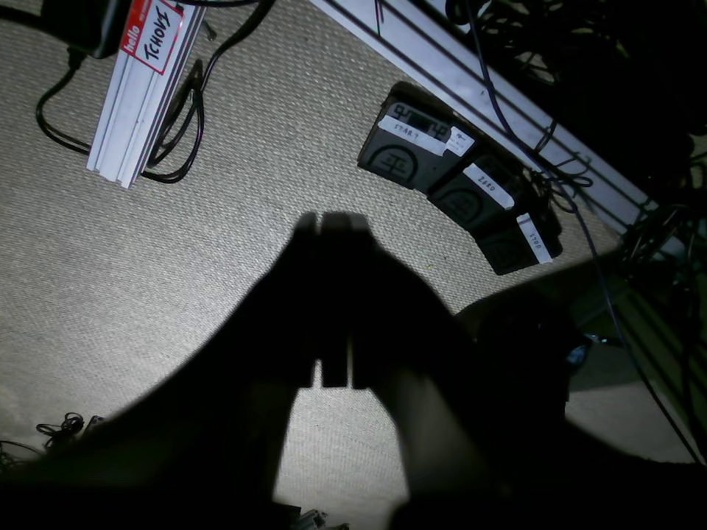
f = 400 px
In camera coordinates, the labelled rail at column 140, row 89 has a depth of 0.45 metres.
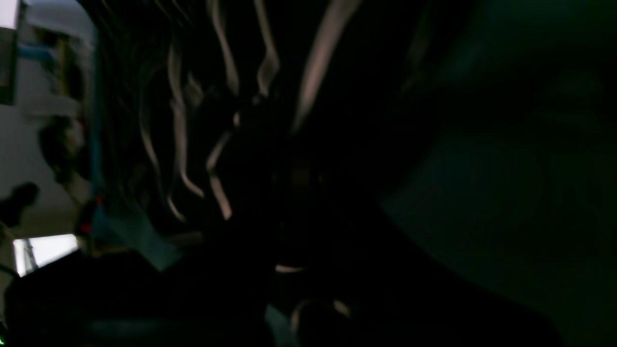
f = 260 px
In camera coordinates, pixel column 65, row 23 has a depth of 0.54 metres.
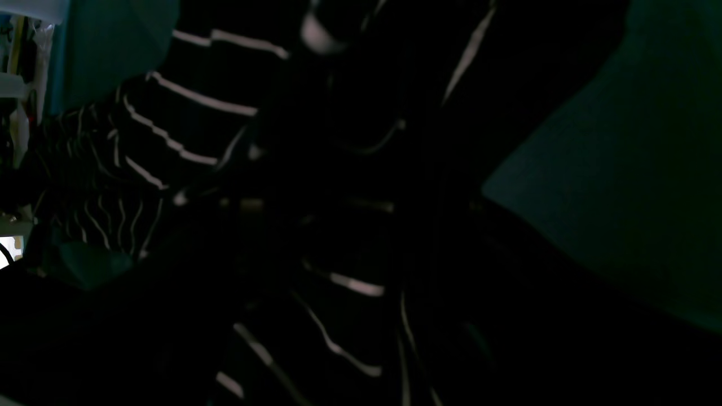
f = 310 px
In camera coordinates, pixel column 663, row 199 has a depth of 0.08 metres.
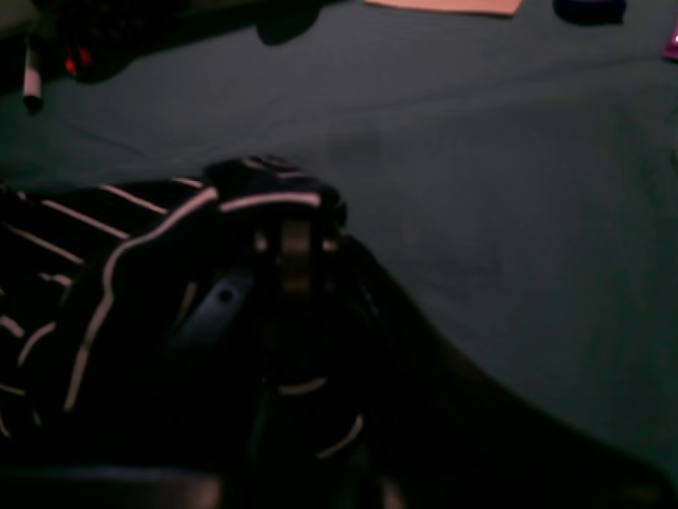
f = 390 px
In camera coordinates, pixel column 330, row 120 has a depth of 0.32 metres.
